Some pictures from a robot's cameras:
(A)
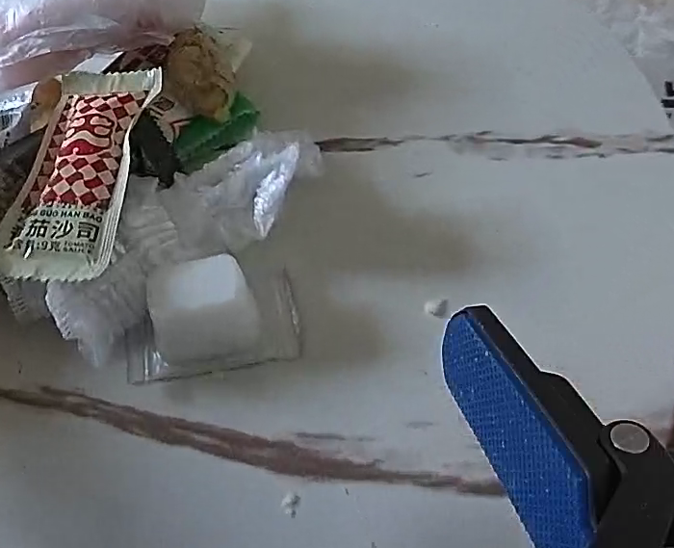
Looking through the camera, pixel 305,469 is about 14.7cm away.
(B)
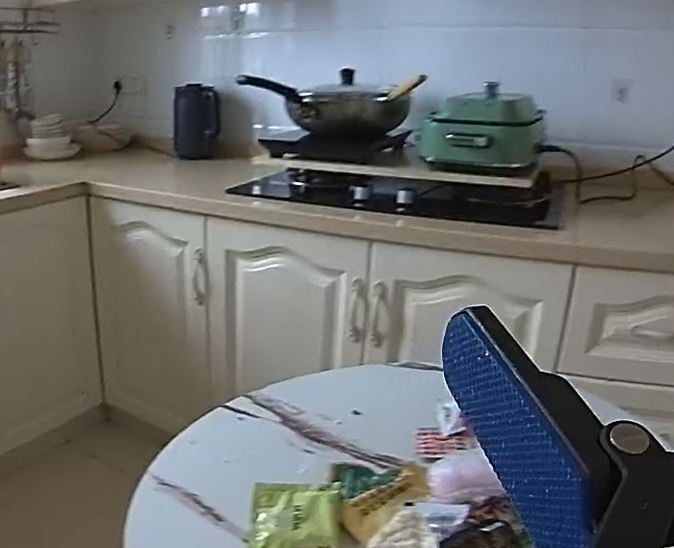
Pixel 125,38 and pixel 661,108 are 180.0cm apart.
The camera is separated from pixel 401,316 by 118.5cm.
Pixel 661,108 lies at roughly 132.8cm from the camera.
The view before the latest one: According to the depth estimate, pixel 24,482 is 14.0cm from the camera.
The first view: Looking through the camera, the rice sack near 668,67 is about 73.2cm away.
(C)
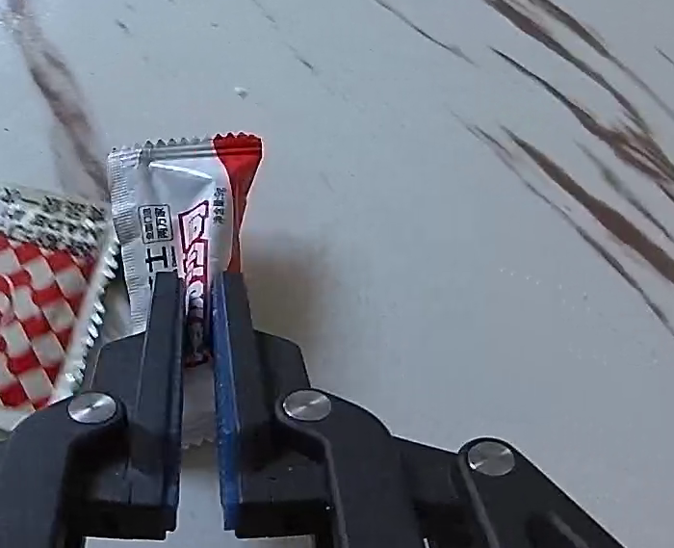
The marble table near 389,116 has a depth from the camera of 17.3cm.
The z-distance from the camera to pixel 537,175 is 17.3cm.
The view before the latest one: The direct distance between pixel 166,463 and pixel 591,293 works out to 78.0cm.
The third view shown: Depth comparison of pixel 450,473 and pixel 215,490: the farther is pixel 215,490.
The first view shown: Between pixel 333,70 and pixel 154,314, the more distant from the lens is pixel 333,70.
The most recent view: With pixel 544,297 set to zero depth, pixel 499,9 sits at 4.9cm.
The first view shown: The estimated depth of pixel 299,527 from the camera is 13.8cm.
